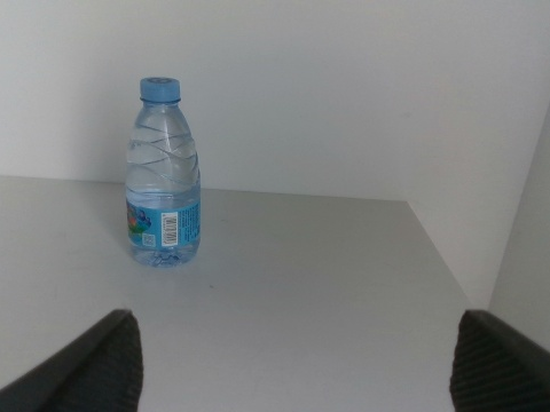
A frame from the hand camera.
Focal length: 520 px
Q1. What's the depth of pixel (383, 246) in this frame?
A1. About 22.5 inches.

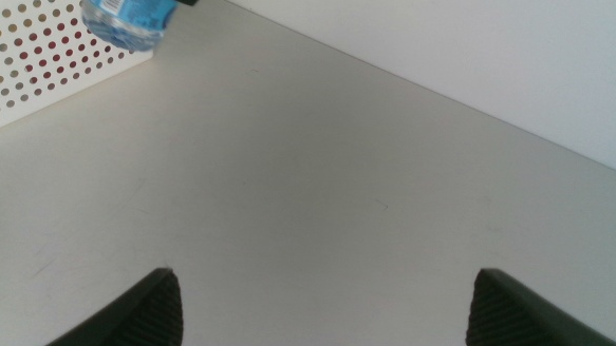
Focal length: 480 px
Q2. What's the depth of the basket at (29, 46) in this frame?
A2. About 19.9 inches.

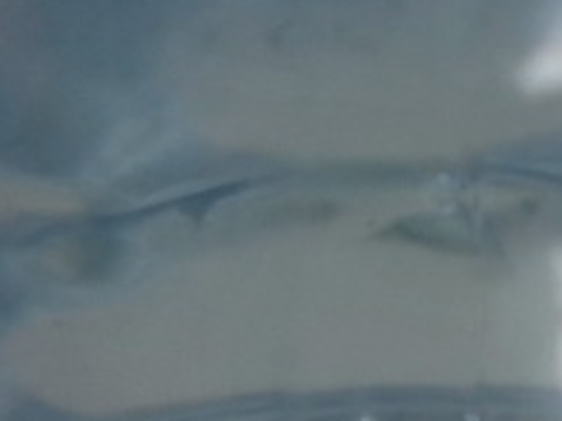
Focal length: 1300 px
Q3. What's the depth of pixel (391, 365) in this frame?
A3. About 11.5 inches.

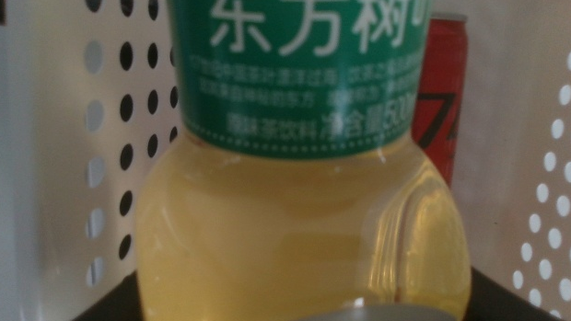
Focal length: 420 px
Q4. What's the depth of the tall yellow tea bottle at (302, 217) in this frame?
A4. About 7.5 inches.

